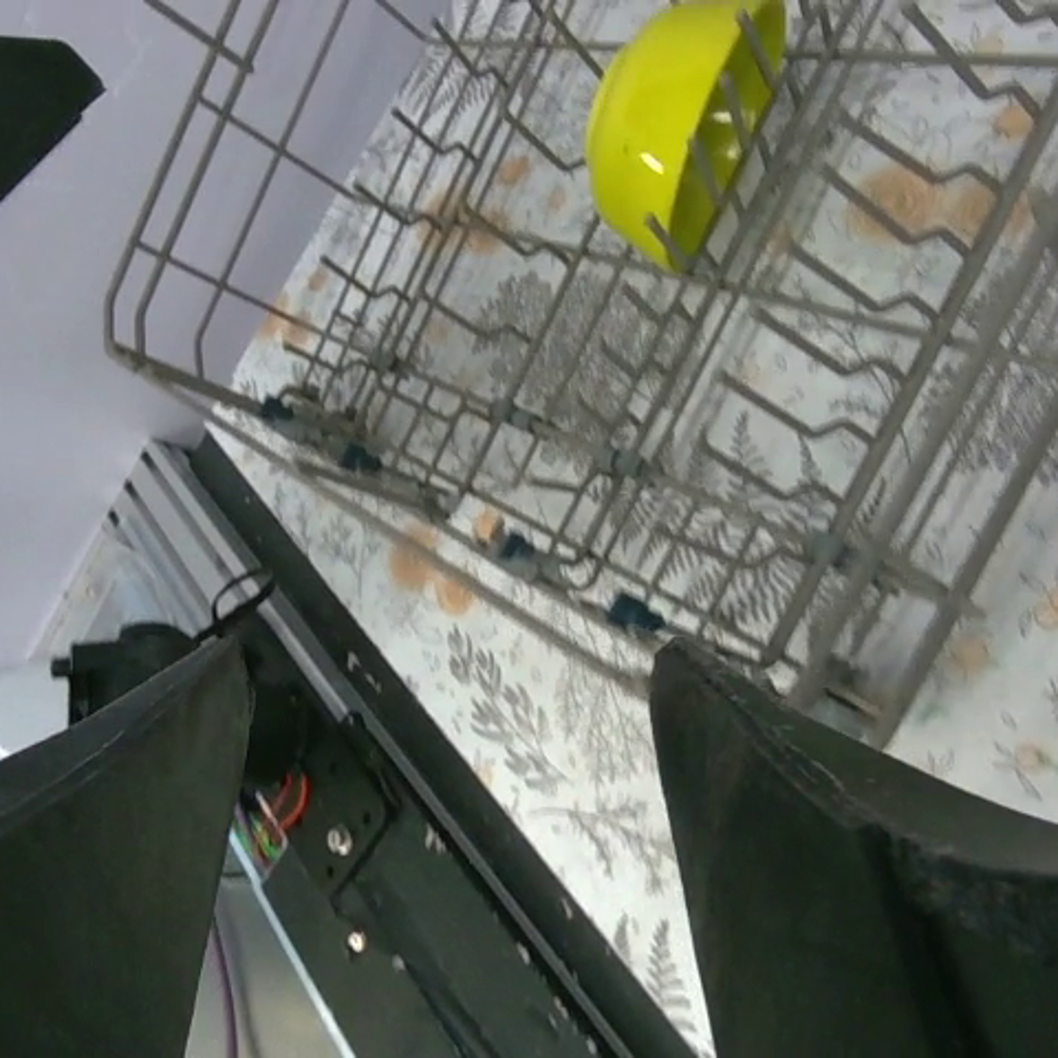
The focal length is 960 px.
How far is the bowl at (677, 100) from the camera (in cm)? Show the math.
True span ≈ 6.4 cm
Edges: (602, 79), (748, 147)
Apparent span = √((748 - 602)² + (147 - 79)²) = 161 px
Distance = focal length × true span / apparent span = 960 × 6.4 / 161 = 38.2 cm
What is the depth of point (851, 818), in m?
0.08
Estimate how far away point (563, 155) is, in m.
0.55
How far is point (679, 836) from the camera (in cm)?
12.9
